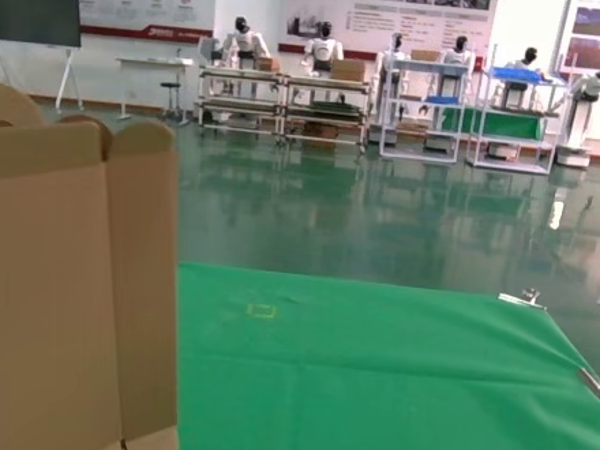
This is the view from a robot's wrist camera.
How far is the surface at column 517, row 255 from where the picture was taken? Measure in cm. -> 356.8 cm
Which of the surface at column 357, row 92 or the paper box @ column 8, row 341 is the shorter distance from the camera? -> The paper box @ column 8, row 341
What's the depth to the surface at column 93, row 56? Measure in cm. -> 605.8 cm
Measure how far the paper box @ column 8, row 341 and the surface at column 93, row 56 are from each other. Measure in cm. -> 640.0 cm
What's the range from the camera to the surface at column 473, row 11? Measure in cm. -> 580.1 cm
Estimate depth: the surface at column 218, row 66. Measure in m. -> 5.761 m
